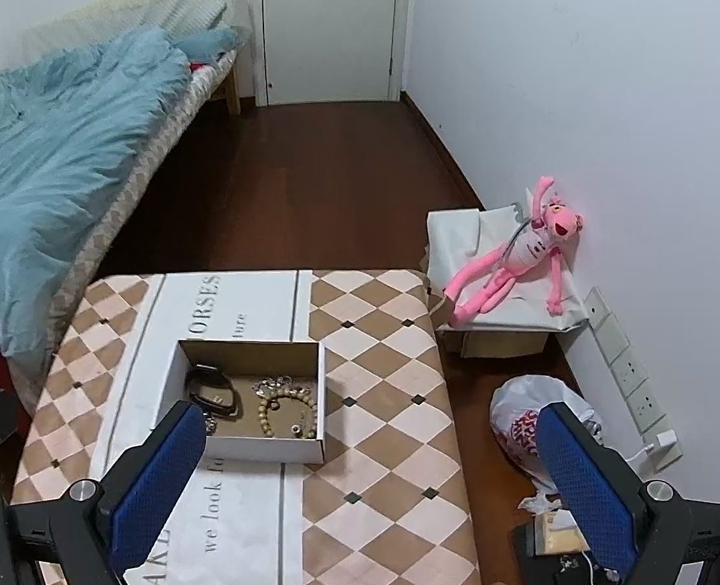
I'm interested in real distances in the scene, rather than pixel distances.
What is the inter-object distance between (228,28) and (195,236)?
1274 mm

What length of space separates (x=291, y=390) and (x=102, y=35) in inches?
95.10

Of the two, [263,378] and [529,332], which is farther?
[529,332]

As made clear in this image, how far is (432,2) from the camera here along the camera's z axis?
1583 millimetres

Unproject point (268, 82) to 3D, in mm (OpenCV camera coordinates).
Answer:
(-578, -1304, 2197)

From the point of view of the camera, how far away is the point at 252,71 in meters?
2.12

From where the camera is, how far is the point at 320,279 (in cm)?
60.6

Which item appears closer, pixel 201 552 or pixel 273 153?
pixel 201 552

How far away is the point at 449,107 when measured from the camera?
1.63 m

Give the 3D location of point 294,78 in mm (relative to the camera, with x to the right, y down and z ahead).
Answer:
(-411, -1327, 2201)

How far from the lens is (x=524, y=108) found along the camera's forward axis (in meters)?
1.01

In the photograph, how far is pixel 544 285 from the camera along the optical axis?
94.3cm

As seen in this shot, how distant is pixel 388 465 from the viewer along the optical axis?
408mm

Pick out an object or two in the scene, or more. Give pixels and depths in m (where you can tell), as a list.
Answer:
- pink plush toy [515,253]: 0.929 m
- white plastic bag [527,421]

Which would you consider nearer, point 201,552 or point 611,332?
point 201,552

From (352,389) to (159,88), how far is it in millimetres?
1124

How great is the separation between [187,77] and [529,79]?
1191mm

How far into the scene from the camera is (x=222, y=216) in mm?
1457
